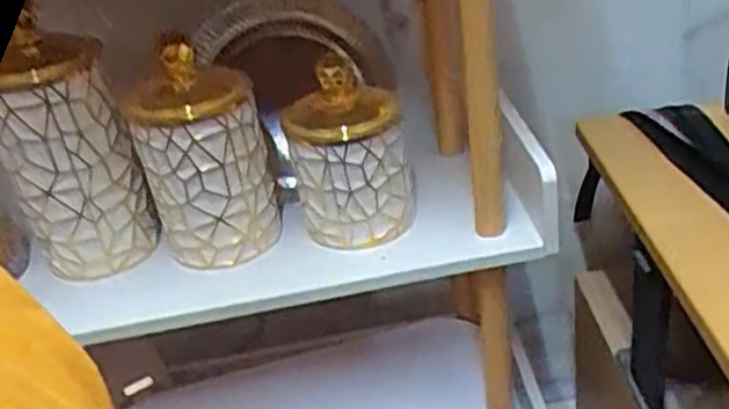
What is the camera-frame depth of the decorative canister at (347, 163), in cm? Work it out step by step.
Edges: (325, 53), (372, 247)
True span across the line of sight ≈ 17.9 cm
Span in the image = √((372 − 325)² + (247 − 53)²) = 200 px
Focal length ≈ 790 px
Distance = focal length × true span / span in the image = 790 × 17.9 / 200 = 70.7 cm
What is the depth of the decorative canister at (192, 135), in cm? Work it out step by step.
Edges: (163, 31), (242, 263)
True span across the line of sight ≈ 21.8 cm
Span in the image = √((242 − 163)² + (263 − 31)²) = 245 px
Distance = focal length × true span / span in the image = 790 × 21.8 / 245 = 70.3 cm
